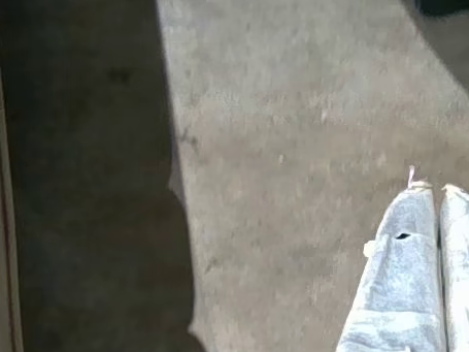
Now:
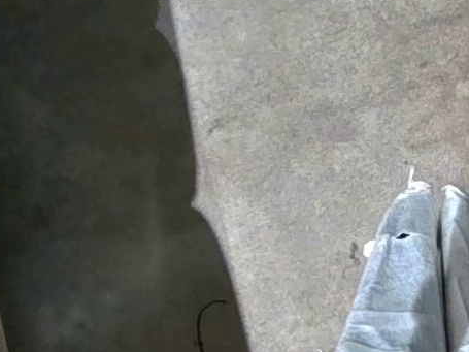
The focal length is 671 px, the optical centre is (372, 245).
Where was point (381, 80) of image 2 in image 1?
[351, 227]
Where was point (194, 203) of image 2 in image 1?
[190, 328]
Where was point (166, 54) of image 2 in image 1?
[175, 206]
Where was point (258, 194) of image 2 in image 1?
[246, 320]
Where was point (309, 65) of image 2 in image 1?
[292, 216]
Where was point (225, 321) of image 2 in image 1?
out of view
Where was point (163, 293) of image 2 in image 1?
out of view
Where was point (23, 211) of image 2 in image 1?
[38, 334]
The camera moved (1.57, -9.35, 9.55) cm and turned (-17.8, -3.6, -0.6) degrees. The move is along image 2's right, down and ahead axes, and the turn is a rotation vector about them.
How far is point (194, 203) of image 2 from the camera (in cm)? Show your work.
Match in image 1: (190, 328)
Lens distortion: small
Corrected for the turn = (190, 328) rotated by (17.8, 3.6, 0.6) degrees = (233, 116)
Shift in y = 116 - 203 = -87 px
Pixels from centre = 116 - 245 = -129 px
Depth = (focal length * move down - pixels from centre * move ahead) / shift = (671 * (-9.35) - (-129) * 9.55) / (-87) = (-6273.85 - (-1231.95)) / (-87) = -5041.9 / (-87) = 58.0 cm
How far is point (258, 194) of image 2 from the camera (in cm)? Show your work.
Match in image 1: (246, 320)
Lens distortion: small
Corrected for the turn = (246, 320) rotated by (17.8, 3.6, 0.6) degrees = (288, 109)
Shift in y = 109 - 194 = -85 px
Pixels from centre = 109 - 245 = -136 px
Depth = (focal length * move down - pixels from centre * move ahead) / shift = (671 * (-9.35) - (-136) * 9.55) / (-85) = (-6273.85 - (-1298.8)) / (-85) = -4975.05 / (-85) = 58.5 cm
